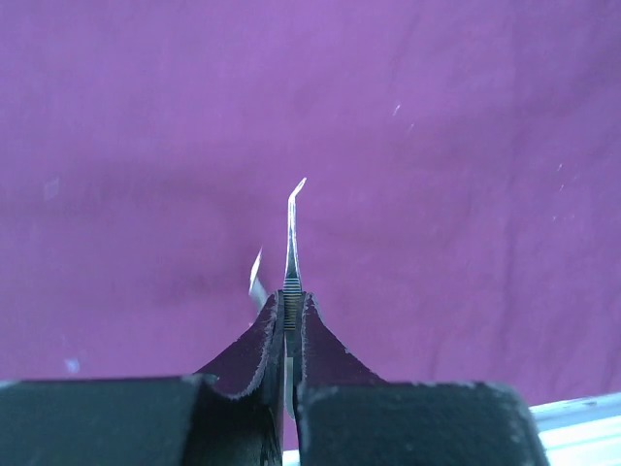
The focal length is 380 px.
### which is nearer, pixel (107, 282) or pixel (574, 326)
pixel (107, 282)

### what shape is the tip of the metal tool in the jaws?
thin, pointed and bent

### Find the depth of pixel (189, 48).
0.172 m

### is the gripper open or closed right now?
closed on a metal tool

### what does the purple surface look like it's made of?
It looks like fabric.

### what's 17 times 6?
17 times 6 is 102.

### Are the camera and the cloth at pixel (437, 146) separated by more than 0.3 m? Yes or no?
no

